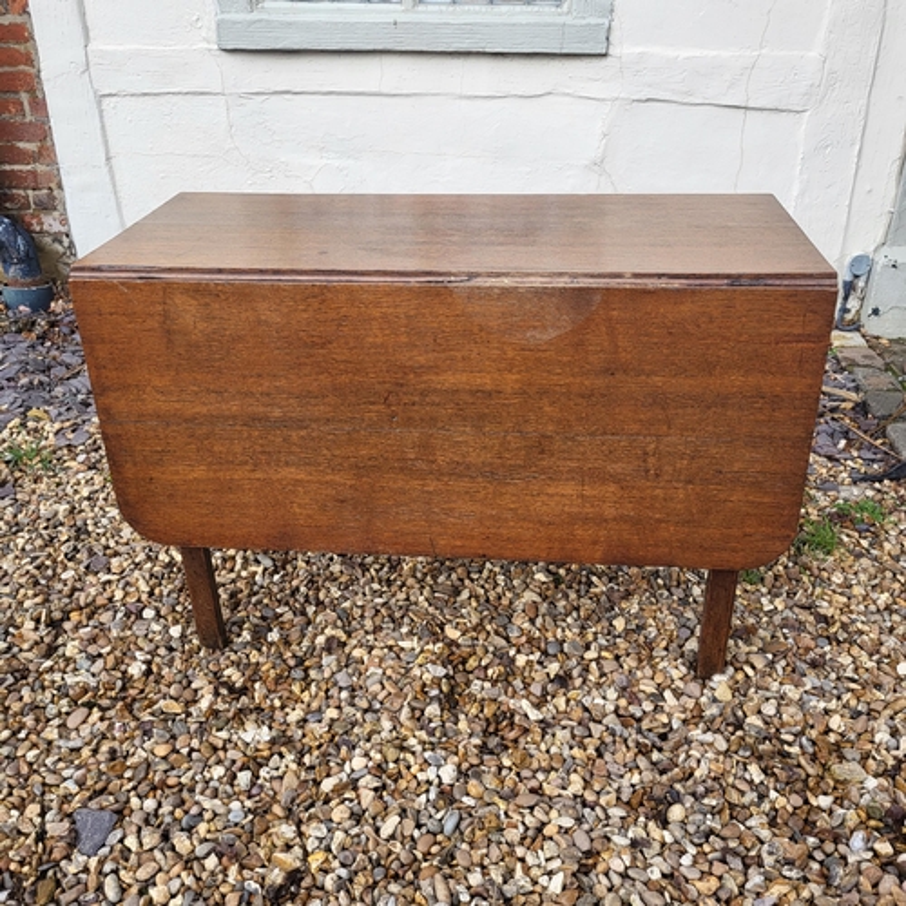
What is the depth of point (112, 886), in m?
1.566
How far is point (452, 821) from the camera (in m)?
1.681
